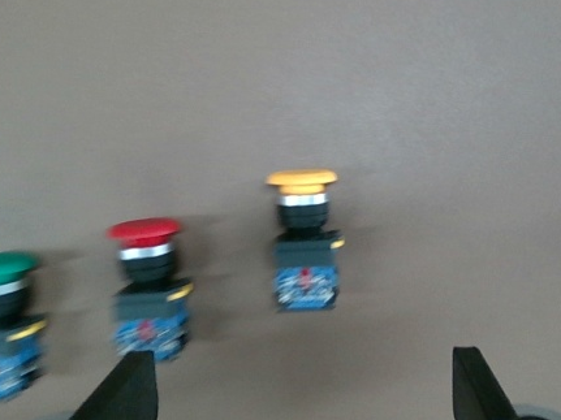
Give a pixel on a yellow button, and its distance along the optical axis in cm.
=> (x=305, y=246), 28.8 centimetres
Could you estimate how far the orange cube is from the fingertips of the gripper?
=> No orange cube in view, so I can't say.
